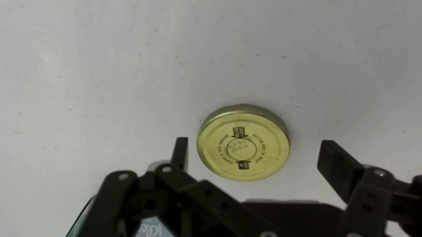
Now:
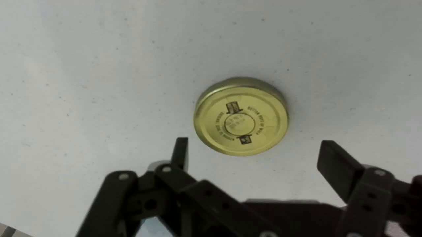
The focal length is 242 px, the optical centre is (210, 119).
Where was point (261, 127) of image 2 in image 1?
[261, 155]
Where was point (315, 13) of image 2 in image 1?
[332, 60]
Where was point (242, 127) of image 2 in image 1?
[243, 153]
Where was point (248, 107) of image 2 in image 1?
[253, 134]
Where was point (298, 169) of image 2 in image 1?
hidden
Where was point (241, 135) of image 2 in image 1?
[240, 160]
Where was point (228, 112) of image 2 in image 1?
[233, 135]
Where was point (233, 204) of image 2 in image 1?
on the gripper
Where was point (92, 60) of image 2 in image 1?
[111, 62]
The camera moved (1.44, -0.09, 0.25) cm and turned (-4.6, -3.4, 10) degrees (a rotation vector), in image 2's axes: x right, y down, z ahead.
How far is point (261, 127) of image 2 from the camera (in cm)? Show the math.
Match in image 1: (261, 155)
Lens distortion: small
Corrected for the turn = (261, 155) rotated by (4.6, 3.4, -10) degrees = (280, 125)
Shift in x = 280 - 261 = 19 px
Pixels from centre = 280 - 210 = 70 px
Depth = (focal length · move right - pixels from centre · move ahead) / shift = (242 · 1.44 - 70 · 0.25) / 19 = (348.48 - 17.5) / 19 = 330.98 / 19 = 17.4 cm
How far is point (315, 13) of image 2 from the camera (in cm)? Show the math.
Match in image 1: (332, 60)
Lens distortion: small
Corrected for the turn = (332, 60) rotated by (4.6, 3.4, -10) degrees = (339, 14)
Shift in x = 339 - 315 = 24 px
Pixels from centre = 339 - 210 = 129 px
Depth = (focal length · move right - pixels from centre · move ahead) / shift = (242 · 1.44 - 129 · 0.25) / 24 = (348.48 - 32.25) / 24 = 316.23 / 24 = 13.2 cm
